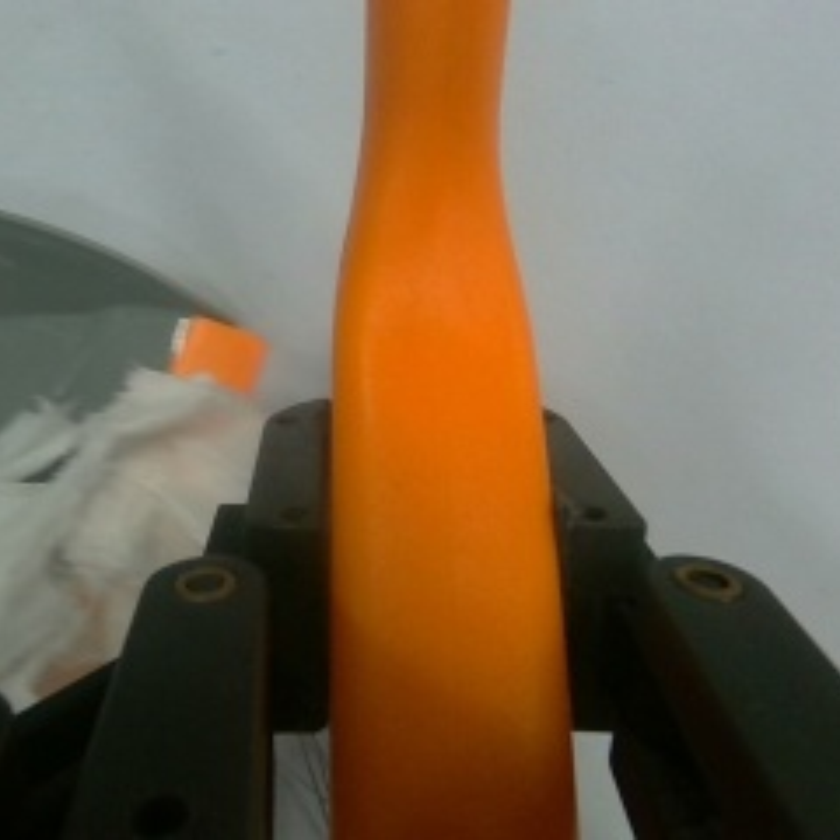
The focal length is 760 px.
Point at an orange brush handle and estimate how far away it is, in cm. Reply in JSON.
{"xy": [453, 771], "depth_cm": 6.8}
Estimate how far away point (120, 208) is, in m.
0.18
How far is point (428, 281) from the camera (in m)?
0.09
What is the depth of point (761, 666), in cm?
5.9
